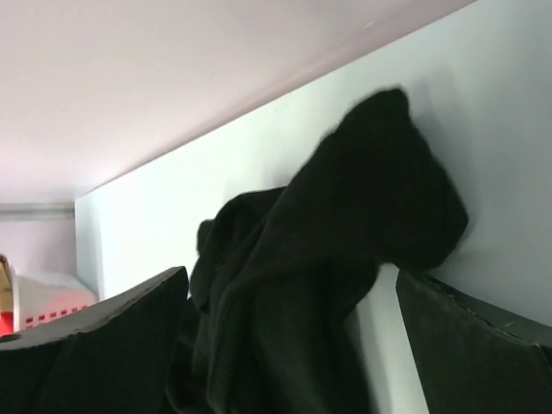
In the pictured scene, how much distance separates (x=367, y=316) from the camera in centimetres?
14.5

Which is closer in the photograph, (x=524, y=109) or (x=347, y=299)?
(x=524, y=109)

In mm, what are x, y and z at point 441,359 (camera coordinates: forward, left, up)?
(91, -41, -38)

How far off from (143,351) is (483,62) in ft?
0.38

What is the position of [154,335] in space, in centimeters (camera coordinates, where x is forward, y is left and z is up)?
(10.0, 3.2, -3.4)

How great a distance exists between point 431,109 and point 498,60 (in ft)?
0.07

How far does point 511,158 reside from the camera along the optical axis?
9.6cm

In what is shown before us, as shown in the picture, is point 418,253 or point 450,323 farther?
point 418,253

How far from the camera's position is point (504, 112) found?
0.317 ft

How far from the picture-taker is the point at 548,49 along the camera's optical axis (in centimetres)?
8.7

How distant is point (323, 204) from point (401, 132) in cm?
3.3

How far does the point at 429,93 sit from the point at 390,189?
32 mm

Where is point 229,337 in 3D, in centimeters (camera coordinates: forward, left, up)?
(14.1, 1.7, -4.8)

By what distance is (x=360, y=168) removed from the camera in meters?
0.12

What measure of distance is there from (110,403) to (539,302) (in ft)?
0.35

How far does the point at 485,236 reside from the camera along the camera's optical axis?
10.6cm

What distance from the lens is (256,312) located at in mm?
139

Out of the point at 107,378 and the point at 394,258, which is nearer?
the point at 107,378

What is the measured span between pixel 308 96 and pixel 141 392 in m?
0.12

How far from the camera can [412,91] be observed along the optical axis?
0.12 m

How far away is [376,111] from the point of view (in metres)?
0.12
